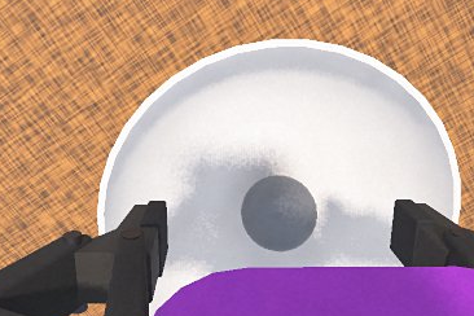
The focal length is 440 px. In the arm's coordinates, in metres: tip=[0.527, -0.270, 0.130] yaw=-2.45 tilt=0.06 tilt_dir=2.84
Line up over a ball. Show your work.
Ball: pixel (279, 213)
Going straight down, the gripper lands at: (243, 126)
Offset right in the image ≈ 0.015 m
Offset up in the image ≈ -0.036 m
Image right, in the arm's axes = (cos(yaw), sin(yaw)) = (cos(-2.45), sin(-2.45)) = (-0.770, -0.638)
Image up, in the arm's axes = (-sin(yaw), cos(yaw)) = (0.638, -0.770)
Move = offset right * image right + offset up * image up = 0.015 * (-0.770, -0.638) + (-0.036) * (0.638, -0.770) = (-0.035, 0.018) m
Goal = tip + move = (0.527, -0.270) + (-0.035, 0.018) = (0.492, -0.252) m
Distance to move = sqrt((-0.035)^2 + 0.018^2) = 0.039 m
Already lined up (within 0.02 m)? 0.039 >= 0.02, so no
